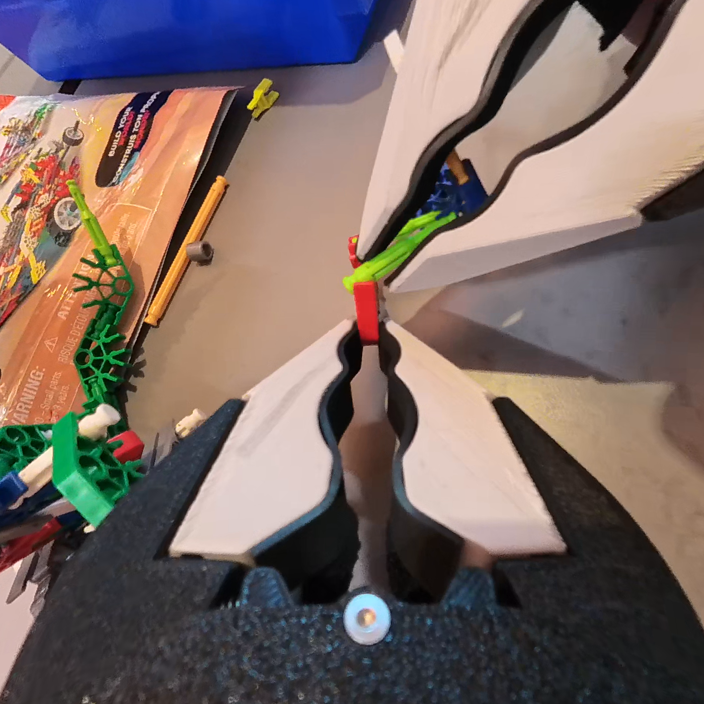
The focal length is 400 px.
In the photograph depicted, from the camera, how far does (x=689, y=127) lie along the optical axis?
6.5 cm

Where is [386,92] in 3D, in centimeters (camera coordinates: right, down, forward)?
(1.9, -13.1, 20.7)

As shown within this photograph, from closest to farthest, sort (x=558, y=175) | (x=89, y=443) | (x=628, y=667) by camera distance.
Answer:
(x=628, y=667) → (x=558, y=175) → (x=89, y=443)

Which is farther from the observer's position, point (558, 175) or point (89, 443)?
point (89, 443)

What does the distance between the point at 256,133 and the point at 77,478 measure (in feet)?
0.667

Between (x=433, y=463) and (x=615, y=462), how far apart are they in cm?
8.2

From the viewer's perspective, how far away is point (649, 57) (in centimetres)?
6.6

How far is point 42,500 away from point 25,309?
0.498ft

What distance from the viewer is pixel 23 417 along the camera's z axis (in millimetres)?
198

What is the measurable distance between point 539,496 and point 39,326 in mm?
240

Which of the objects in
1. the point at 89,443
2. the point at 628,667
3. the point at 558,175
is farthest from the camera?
the point at 89,443

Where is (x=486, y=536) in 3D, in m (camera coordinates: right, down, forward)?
(0.022, 0.030, 0.063)

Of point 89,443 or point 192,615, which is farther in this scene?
point 89,443

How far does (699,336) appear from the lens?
0.124 m

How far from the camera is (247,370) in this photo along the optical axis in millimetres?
181

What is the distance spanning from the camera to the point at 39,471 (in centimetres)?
10.4

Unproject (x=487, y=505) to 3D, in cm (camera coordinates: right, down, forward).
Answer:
(2.4, 2.7, 6.8)

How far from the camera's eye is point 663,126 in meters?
0.067

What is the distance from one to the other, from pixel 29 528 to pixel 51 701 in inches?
3.34

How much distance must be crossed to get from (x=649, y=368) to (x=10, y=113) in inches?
17.30

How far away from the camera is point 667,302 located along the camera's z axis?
131 millimetres

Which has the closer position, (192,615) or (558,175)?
(192,615)

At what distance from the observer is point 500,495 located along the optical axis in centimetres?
6.9
